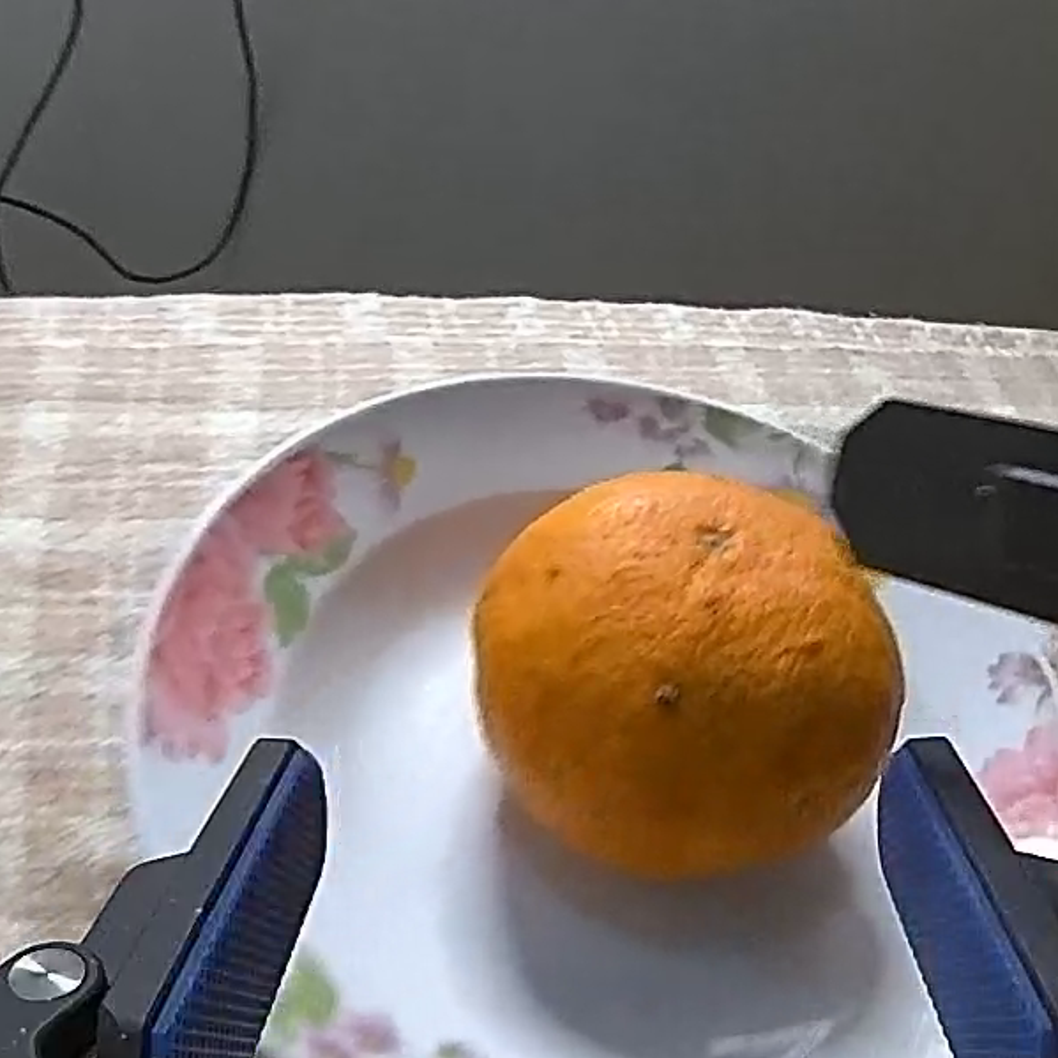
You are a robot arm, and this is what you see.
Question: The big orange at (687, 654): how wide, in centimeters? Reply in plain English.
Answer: The big orange at (687, 654) is approximately 6.8 cm in width.

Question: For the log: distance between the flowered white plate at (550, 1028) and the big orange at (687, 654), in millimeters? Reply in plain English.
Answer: The straight-line distance between the flowered white plate at (550, 1028) and the big orange at (687, 654) is 68 mm.

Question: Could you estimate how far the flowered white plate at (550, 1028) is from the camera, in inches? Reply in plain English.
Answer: Looking through the camera, the flowered white plate at (550, 1028) is about 6.4 in away.

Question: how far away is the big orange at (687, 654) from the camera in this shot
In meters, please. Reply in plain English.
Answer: In this image, the depth of the big orange at (687, 654) is roughly 0.160 m.

